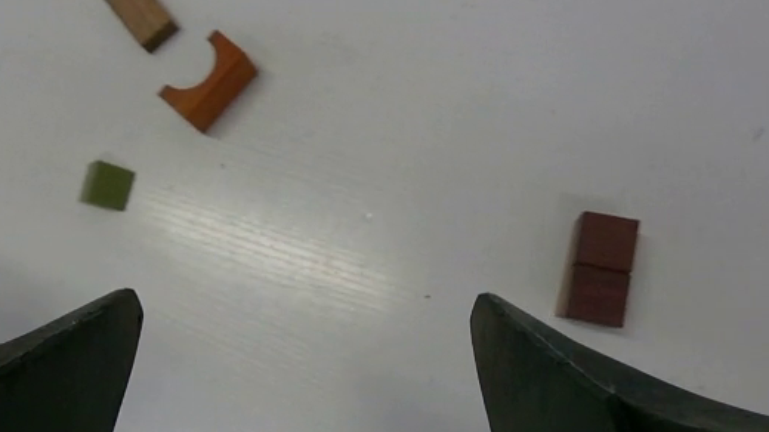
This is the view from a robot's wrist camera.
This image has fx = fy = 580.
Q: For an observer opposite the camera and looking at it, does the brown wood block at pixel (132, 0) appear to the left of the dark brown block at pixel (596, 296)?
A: no
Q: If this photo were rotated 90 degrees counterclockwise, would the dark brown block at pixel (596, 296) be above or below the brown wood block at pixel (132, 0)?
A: above
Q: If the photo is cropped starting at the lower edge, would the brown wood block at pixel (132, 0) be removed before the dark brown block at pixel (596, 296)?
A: no
